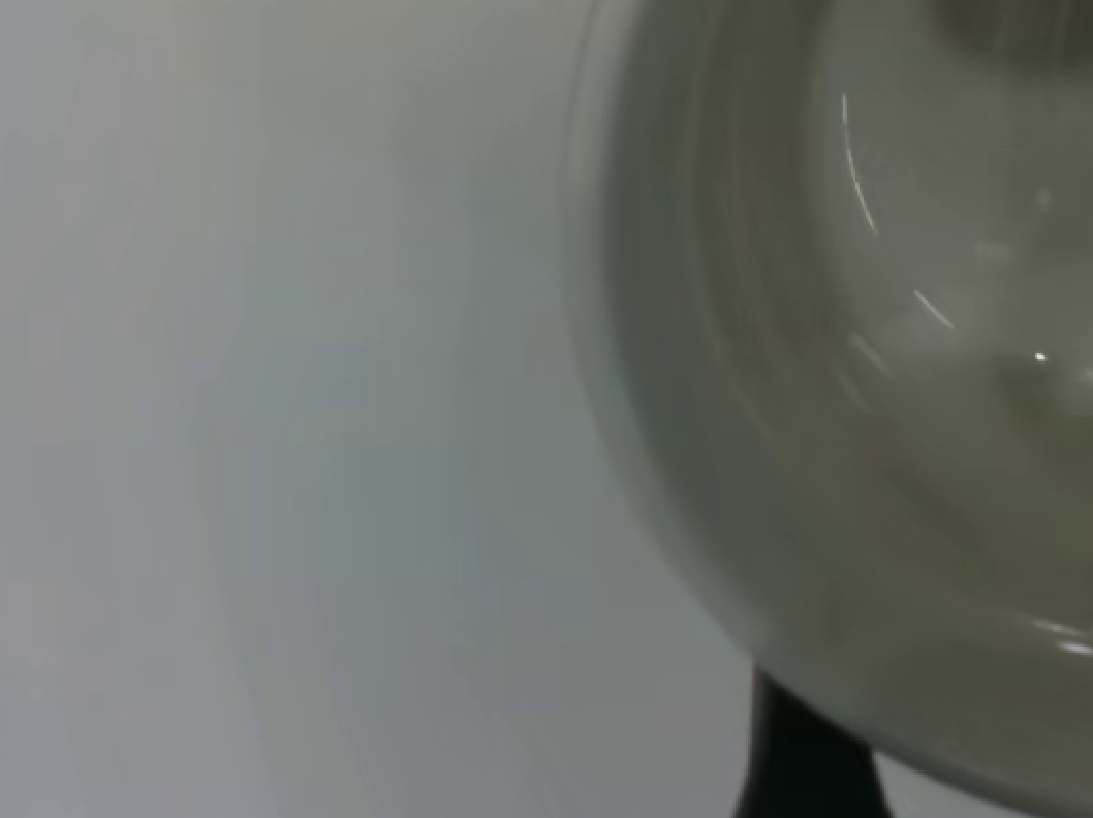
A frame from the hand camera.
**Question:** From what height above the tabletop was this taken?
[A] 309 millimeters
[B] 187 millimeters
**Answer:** [B]

